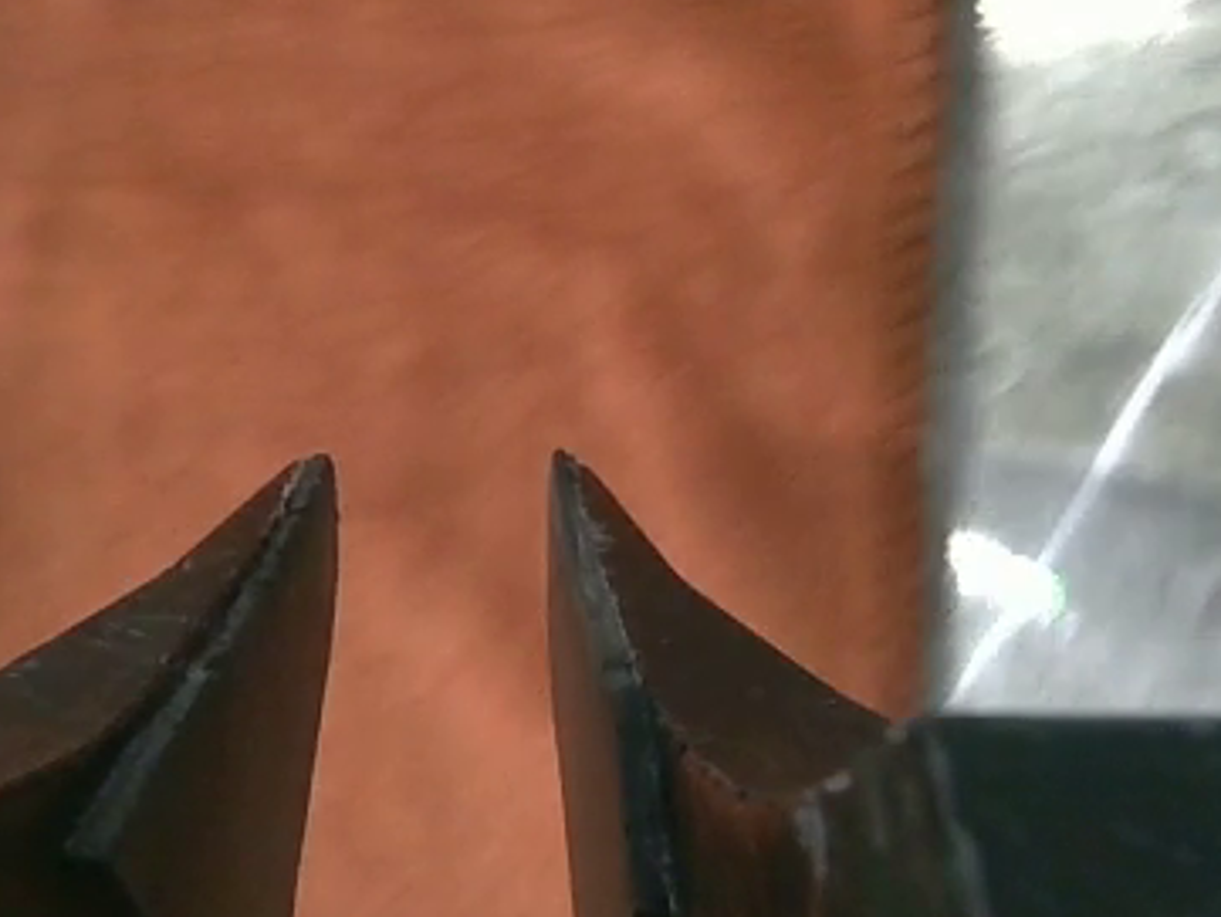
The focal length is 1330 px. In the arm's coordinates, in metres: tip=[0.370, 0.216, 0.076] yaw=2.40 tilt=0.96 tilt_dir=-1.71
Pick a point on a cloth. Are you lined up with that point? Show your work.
Cloth: at (363, 15)
Spot straight below the gripper: (686, 421)
Gap right in the image ≈ -0.061 m
Gap up in the image ≈ 0.061 m
Image right, in the arm's axes = (cos(yaw), sin(yaw)) = (cos(2.40), sin(2.40)) = (-0.737, 0.675)
Image up, in the arm's axes = (-sin(yaw), cos(yaw)) = (-0.675, -0.737)
Move = gap right * image right + gap up * image up = -0.061 * (-0.737, 0.675) + 0.061 * (-0.675, -0.737) = (0.004, -0.086) m
New position = tip + move = (0.370, 0.216) + (0.004, -0.086) = (0.374, 0.130) m
Length of the move = sqrt(0.004^2 + (-0.086)^2) = 0.086 m
Lined up (within 0.02 m)? 0.086 >= 0.02, so no
